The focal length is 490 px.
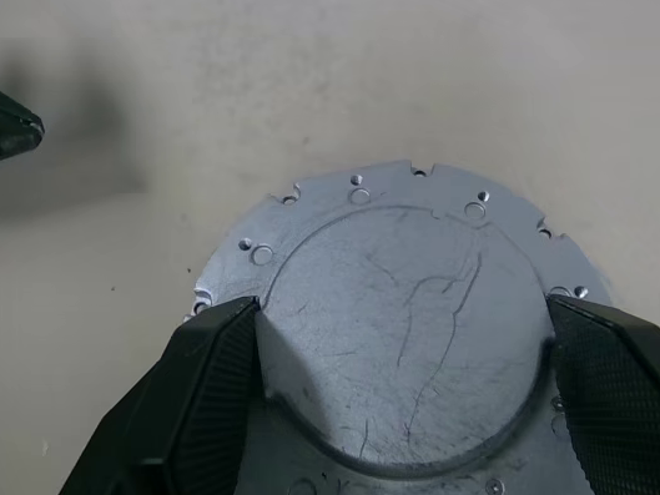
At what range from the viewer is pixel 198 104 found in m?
0.182

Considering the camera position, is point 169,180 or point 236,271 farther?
point 169,180

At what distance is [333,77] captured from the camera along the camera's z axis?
18.6 cm

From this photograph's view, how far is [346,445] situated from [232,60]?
0.515ft

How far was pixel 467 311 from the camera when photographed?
3.74 inches

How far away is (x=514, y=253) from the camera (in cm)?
10.1

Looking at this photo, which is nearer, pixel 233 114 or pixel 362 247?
pixel 362 247

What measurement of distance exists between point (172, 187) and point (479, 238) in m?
0.104

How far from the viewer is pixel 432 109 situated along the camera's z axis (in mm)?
175

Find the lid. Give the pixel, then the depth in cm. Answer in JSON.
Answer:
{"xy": [402, 333], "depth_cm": 9.4}

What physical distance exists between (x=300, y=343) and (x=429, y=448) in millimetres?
30

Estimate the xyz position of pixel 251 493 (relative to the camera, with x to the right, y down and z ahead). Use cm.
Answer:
(-1.4, 4.3, 8.6)

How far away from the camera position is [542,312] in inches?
3.75

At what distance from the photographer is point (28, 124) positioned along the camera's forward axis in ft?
0.486

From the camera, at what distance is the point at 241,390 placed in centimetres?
8.5

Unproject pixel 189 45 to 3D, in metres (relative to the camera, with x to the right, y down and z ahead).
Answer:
(-0.056, -0.080, 0.199)

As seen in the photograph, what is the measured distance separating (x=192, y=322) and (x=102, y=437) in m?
0.025

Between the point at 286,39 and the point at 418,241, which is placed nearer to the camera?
the point at 418,241
